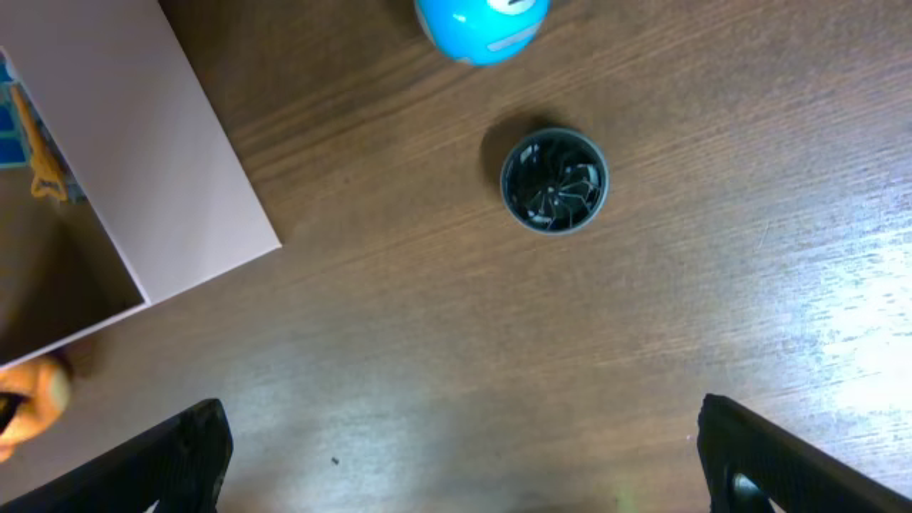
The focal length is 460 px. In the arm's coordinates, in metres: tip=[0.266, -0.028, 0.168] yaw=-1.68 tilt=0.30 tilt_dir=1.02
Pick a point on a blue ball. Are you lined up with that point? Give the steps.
Blue ball: at (479, 30)
Where the gripper would land: (536, 233)
Gap right in the image: about -0.025 m
Gap up in the image: about 0.094 m
Image right, in the arm's axes = (cos(yaw), sin(yaw)) = (cos(-1.68), sin(-1.68)) = (-0.109, -0.994)
Image up, in the arm's axes = (-sin(yaw), cos(yaw)) = (0.994, -0.109)
Move = gap right * image right + gap up * image up = -0.025 * (-0.109, -0.994) + 0.094 * (0.994, -0.109) = (0.096, 0.015) m
New position = tip + move = (0.266, -0.028) + (0.096, 0.015) = (0.362, -0.013) m
Distance to move = sqrt(0.096^2 + 0.015^2) = 0.097 m
Lined up (within 0.02 m)? 0.097 >= 0.02, so no
